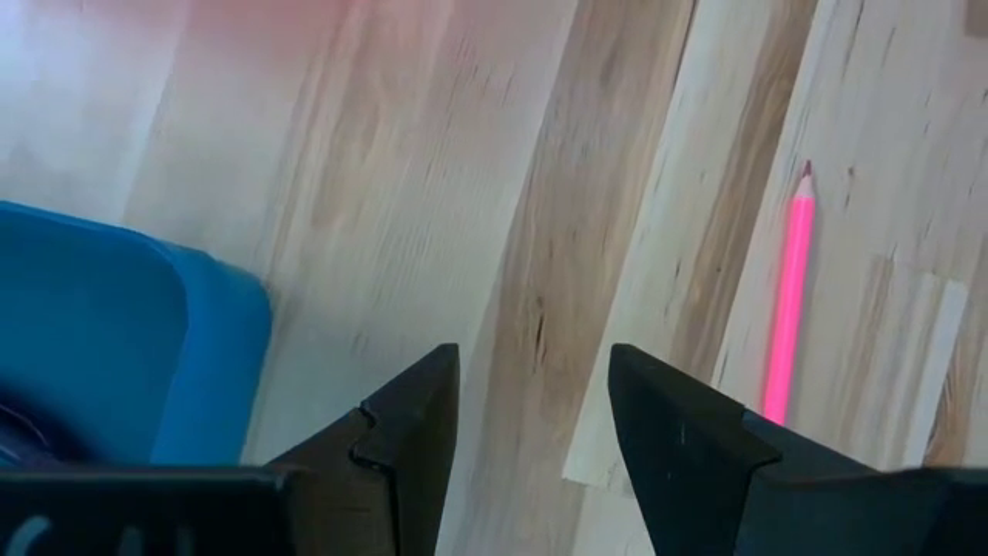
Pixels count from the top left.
Is the pink pencil at (805, 201) located at the right of the gripper, in this picture? Write 1 for yes and 0 for no. 1
how far ahead of the gripper tips is the pink pencil at (805, 201) along its axis
No need to be exact. approx. 91 mm
I'm the arm. In my wrist camera, how far is the pink pencil at (805, 201) above or below where I'm pointing? No need to be exact. up: 20 mm
